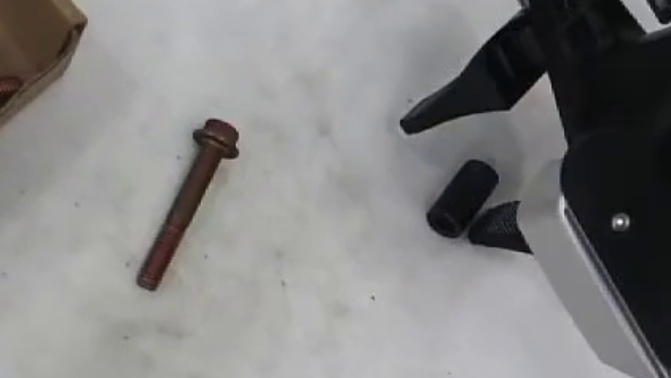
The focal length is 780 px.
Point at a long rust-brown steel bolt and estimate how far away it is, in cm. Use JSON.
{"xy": [217, 139], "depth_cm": 31.4}
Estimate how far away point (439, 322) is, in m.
0.355
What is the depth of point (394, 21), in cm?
36.8
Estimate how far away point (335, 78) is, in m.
0.354
